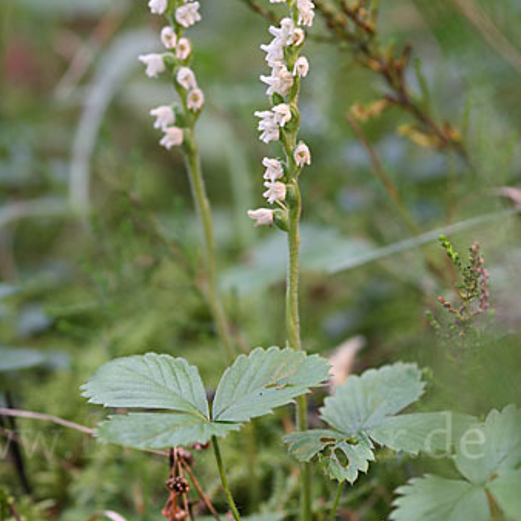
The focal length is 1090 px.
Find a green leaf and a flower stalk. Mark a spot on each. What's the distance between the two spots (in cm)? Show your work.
Green leaf: at (367, 421), depth: about 28.0 cm
Flower stalk: at (285, 165), depth: about 28.1 cm
Gap in the image plane: about 6.9 cm
Depth gap = 28.1 - 28.0 = 0.1 cm
Distance = sqrt(gap in the image plane^2 + depth gap^2) = sqrt(6.9^2 + 0.1^2) = 6.9 cm
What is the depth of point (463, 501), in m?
0.239
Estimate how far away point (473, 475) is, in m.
0.244
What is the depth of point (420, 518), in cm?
23.8
